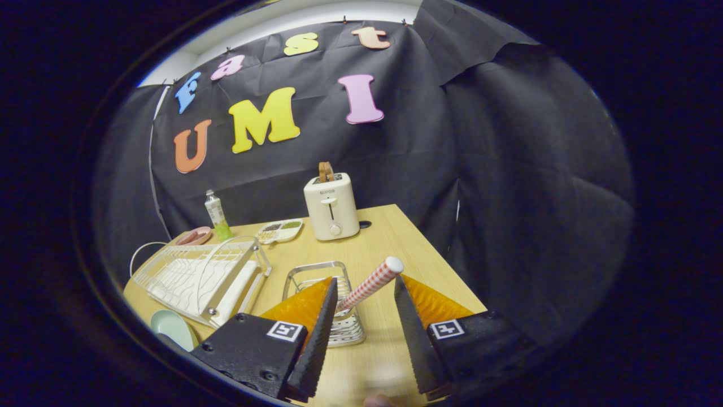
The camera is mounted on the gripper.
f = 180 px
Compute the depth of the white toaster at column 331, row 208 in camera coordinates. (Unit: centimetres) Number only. 42.5
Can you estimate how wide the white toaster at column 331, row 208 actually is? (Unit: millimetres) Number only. 115
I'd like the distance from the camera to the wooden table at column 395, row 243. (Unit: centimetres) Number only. 39.5
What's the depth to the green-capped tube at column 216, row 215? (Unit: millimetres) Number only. 452
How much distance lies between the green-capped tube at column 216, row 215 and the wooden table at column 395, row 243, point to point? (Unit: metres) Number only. 0.574
